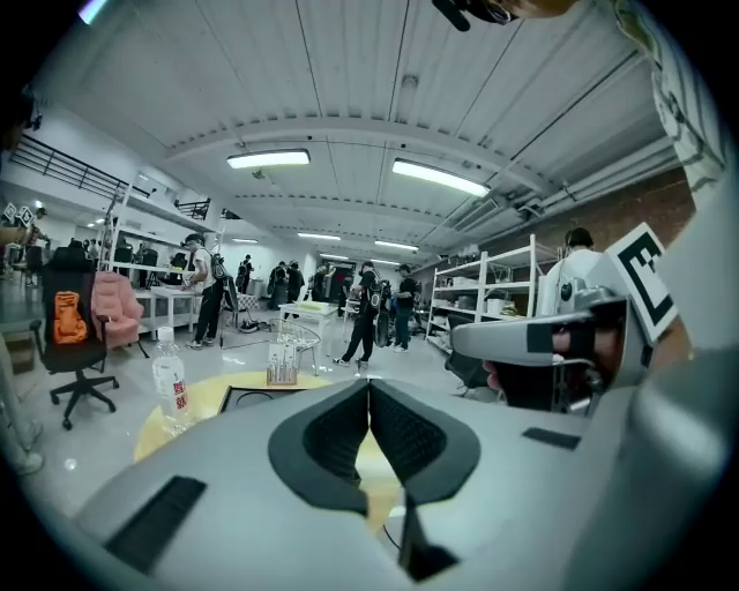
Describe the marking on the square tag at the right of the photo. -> Black-and-white fiducial marker pattern
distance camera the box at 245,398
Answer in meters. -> 0.31 m
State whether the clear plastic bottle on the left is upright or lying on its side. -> The bottle is standing upright.
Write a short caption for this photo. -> Fisheye gripper view of a busy workshop
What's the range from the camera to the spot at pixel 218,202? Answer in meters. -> 2.79 m
